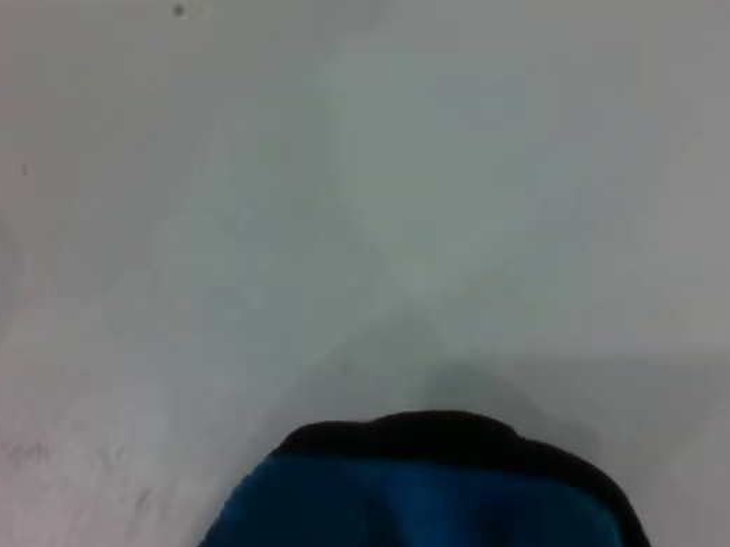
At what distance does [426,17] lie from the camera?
9.47 inches

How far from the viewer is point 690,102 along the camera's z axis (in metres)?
0.249

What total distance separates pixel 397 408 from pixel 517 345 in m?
0.036

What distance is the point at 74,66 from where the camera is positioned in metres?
0.216

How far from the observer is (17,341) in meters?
0.191

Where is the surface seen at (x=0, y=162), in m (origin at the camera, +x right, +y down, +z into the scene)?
(-0.088, -0.027, 0.204)

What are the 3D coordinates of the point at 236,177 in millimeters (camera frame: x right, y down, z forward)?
(-33, -25, 215)

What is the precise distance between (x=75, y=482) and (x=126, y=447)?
0.012 m

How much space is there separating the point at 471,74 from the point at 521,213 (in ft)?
0.141

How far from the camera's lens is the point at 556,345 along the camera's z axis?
218 mm

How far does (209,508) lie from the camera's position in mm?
189

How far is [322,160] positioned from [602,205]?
0.078 meters

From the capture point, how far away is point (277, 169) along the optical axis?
0.218 m

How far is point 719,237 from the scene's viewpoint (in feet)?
0.781

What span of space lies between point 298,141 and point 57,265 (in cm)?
6.8

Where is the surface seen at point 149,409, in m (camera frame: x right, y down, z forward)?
(-0.049, 0.031, 0.193)

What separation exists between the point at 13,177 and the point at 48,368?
0.048 m

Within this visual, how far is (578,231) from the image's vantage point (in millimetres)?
230
